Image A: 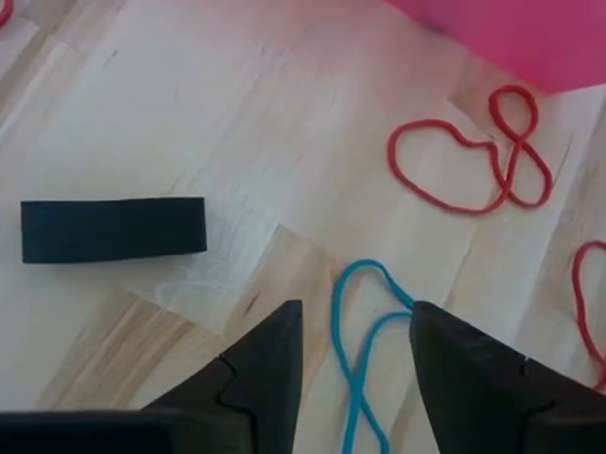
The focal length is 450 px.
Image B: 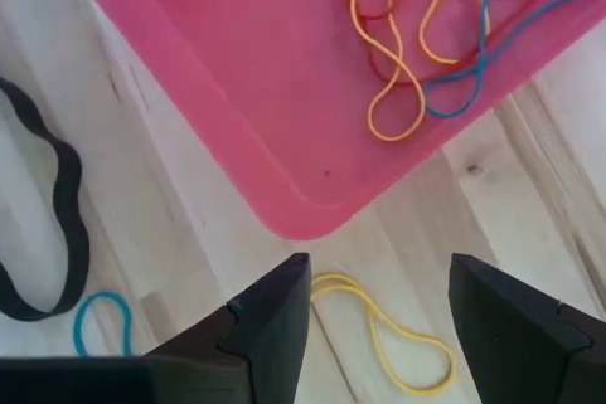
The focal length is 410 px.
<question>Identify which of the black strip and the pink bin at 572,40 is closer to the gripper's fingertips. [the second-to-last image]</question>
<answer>black strip</answer>
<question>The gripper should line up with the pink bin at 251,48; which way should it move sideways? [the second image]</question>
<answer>left</answer>
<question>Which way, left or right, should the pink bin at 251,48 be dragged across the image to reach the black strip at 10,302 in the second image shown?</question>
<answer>left</answer>
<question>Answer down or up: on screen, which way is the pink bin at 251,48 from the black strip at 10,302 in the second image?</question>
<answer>up</answer>
